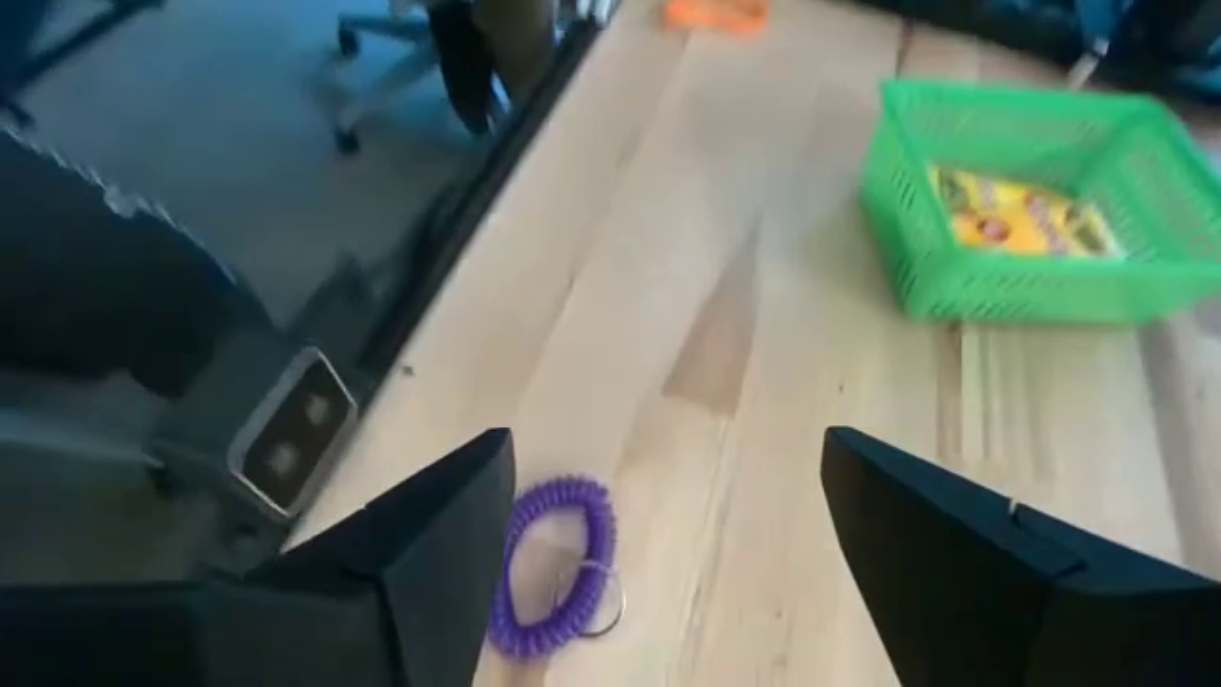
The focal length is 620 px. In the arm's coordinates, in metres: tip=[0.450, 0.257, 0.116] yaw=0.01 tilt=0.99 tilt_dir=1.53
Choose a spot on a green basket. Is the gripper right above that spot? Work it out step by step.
Green basket: at (912, 243)
Going straight down, the gripper lands at: (629, 604)
Error right in the picture ≈ 0.125 m
Error up in the picture ≈ 0.148 m
Picture right, in the arm's axes = (cos(yaw), sin(yaw)) = (cos(0.01), sin(0.01)) = (1.000, 0.010)
Picture up, in the arm's axes = (-sin(yaw), cos(yaw)) = (-0.010, 1.000)
Move = error right × picture right + error up × picture up = 0.125 × (1.000, 0.010) + 0.148 × (-0.010, 1.000) = (0.124, 0.149) m
Goal = tip + move = (0.450, 0.257) + (0.124, 0.149) = (0.574, 0.406) m
Length of the move = √(0.124² + 0.149²) = 0.194 m
Lined up (within 0.02 m)? 0.194 ≥ 0.02, so no
